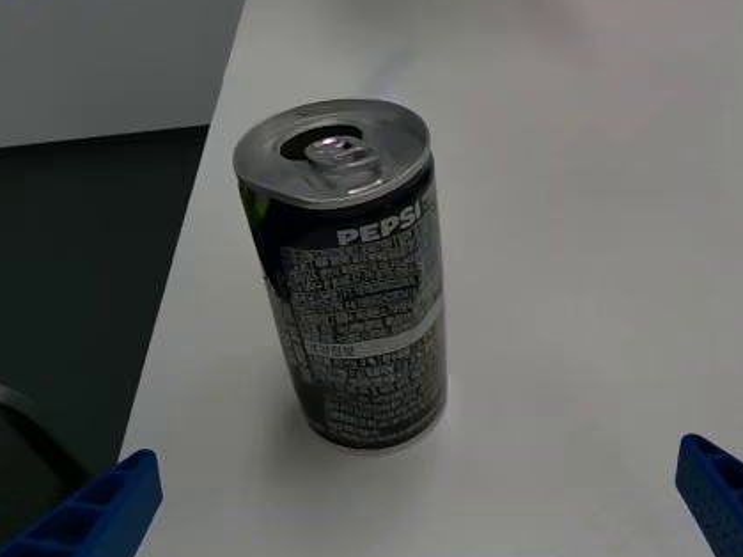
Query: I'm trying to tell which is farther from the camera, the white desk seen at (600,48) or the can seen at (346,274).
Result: the white desk
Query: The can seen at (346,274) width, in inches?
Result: around 1.9 inches
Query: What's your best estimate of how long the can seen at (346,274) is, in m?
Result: around 0.109 meters
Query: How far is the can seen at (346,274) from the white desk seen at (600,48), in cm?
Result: around 33.8 centimeters
